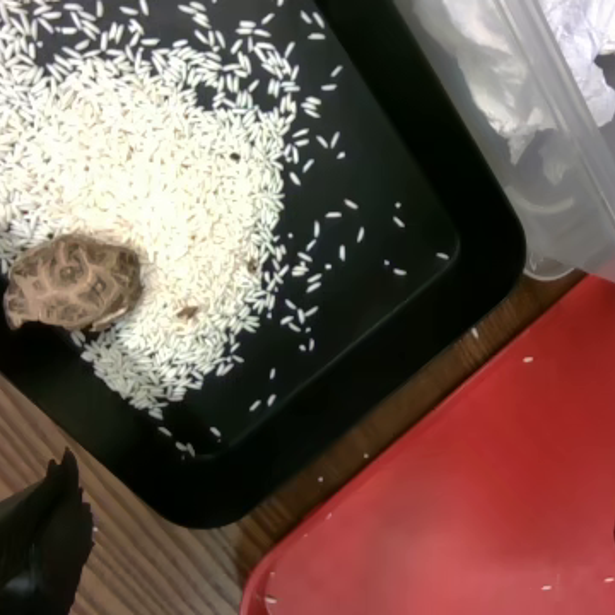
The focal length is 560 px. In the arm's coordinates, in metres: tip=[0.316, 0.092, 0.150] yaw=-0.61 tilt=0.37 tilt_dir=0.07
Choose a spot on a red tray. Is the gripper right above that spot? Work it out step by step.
Red tray: pixel (467, 528)
Where the gripper would land: (247, 306)
Error right in the picture ~ 0.118 m
Error up in the picture ~ -0.136 m
Picture right, in the arm's axes = (cos(yaw), sin(yaw)) = (cos(-0.61), sin(-0.61)) = (0.820, -0.573)
Picture up, in the arm's axes = (-sin(yaw), cos(yaw)) = (0.573, 0.820)
Move = error right * picture right + error up * picture up = 0.118 * (0.820, -0.573) + (-0.136) * (0.573, 0.820) = (0.019, -0.179) m
Target = tip + move = (0.316, 0.092) + (0.019, -0.179) = (0.335, -0.087) m
Length of the move = sqrt(0.019**2 + (-0.179)**2) = 0.180 m
Lined up (within 0.02 m)? 0.180 >= 0.02, so no
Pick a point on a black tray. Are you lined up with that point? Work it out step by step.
Black tray: pixel (392, 318)
Where the gripper would land: (247, 306)
Error right in the picture ~ 0.068 m
Error up in the picture ~ -0.010 m
Picture right, in the arm's axes = (cos(yaw), sin(yaw)) = (cos(-0.61), sin(-0.61)) = (0.820, -0.573)
Picture up, in the arm's axes = (-sin(yaw), cos(yaw)) = (0.573, 0.820)
Move = error right * picture right + error up * picture up = 0.068 * (0.820, -0.573) + (-0.010) * (0.573, 0.820) = (0.050, -0.047) m
Target = tip + move = (0.316, 0.092) + (0.050, -0.047) = (0.366, 0.045) m
Length of the move = sqrt(0.050**2 + (-0.047)**2) = 0.069 m
Lined up (within 0.02 m)? 0.069 >= 0.02, so no
